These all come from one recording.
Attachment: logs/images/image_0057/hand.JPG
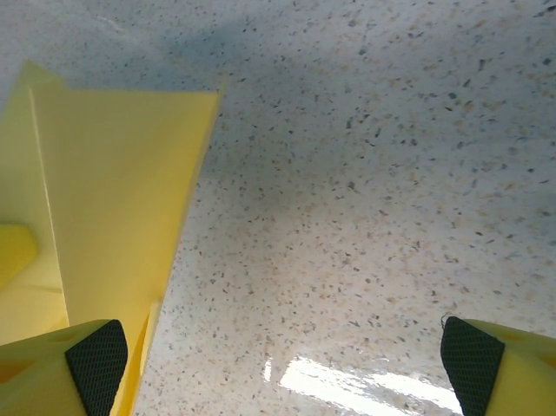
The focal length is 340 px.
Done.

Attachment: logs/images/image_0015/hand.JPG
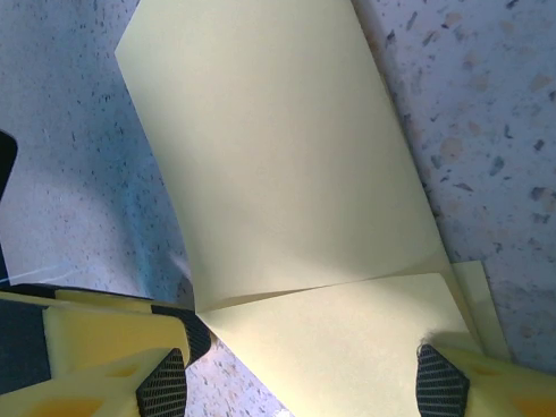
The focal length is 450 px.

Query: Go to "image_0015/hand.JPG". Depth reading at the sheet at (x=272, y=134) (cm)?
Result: 11.5
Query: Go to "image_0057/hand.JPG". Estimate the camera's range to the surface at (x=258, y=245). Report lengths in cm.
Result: 20.2
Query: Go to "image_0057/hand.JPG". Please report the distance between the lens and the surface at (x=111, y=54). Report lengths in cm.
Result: 30.2
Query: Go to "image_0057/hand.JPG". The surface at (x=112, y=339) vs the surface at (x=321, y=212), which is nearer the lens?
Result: surface at (x=112, y=339)
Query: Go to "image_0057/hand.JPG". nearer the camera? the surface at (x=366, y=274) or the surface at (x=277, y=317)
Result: surface at (x=366, y=274)
